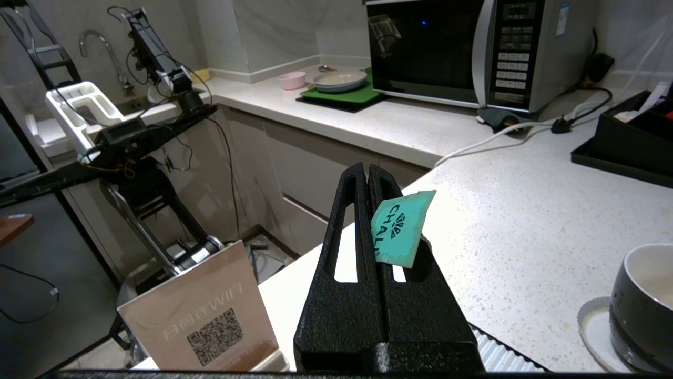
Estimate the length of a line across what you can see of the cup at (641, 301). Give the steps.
Real span ≈ 9.5 cm
Opposite edges: (641, 246), (641, 356)
Span in the image = 356 − 246 = 110 px
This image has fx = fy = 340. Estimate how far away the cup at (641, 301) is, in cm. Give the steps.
Distance = focal length × real span ÷ span in the image = 340 × 9.5 ÷ 110 = 29.4 cm
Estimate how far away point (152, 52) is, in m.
1.22
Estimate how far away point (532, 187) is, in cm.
58.3
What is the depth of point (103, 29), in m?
1.56
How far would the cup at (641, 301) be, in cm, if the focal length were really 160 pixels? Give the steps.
Distance = focal length × real span ÷ span in the image = 160 × 9.5 ÷ 110 = 13.8 cm
